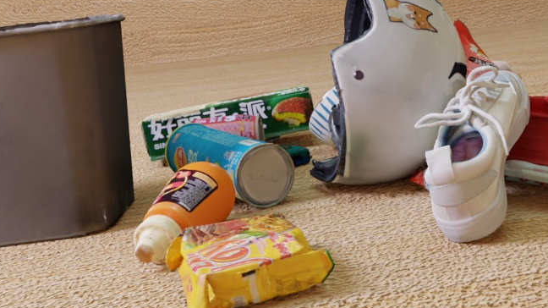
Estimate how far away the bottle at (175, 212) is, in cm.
72.0
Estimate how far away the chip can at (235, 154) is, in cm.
89.7
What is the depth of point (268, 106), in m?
1.098
